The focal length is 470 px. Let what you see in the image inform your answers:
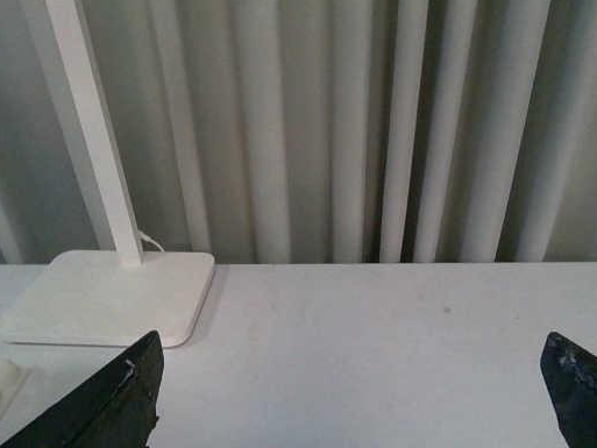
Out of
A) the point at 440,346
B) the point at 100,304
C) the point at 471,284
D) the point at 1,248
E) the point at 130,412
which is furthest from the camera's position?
the point at 1,248

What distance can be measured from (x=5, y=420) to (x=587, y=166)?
2.228ft

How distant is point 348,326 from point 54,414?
43.2 cm

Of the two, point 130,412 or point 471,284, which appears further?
point 471,284

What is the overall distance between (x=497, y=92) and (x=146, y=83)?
405 millimetres

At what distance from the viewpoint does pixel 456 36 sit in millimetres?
478

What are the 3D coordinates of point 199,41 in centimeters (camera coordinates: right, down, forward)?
(-11.2, -20.7, 53.1)

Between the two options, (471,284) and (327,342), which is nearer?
(327,342)

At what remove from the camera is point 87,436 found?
2.77 inches

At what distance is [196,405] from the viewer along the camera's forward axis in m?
0.400

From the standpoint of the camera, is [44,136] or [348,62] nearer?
[348,62]

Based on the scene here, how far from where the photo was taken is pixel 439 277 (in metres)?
0.560

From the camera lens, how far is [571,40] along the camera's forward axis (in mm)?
487

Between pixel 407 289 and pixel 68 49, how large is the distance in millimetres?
433

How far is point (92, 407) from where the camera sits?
0.241ft

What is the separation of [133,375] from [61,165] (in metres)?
0.612

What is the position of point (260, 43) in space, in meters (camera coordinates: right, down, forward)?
(-0.042, -0.196, 0.509)

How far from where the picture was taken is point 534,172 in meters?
0.562

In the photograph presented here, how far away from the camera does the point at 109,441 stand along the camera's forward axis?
0.077m

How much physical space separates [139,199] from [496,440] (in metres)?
0.509

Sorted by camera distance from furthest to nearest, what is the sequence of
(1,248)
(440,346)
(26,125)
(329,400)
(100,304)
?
(1,248)
(26,125)
(100,304)
(440,346)
(329,400)

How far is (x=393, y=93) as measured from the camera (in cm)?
51.7

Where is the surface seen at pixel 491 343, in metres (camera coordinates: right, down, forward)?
(0.195, 0.121, 0.458)
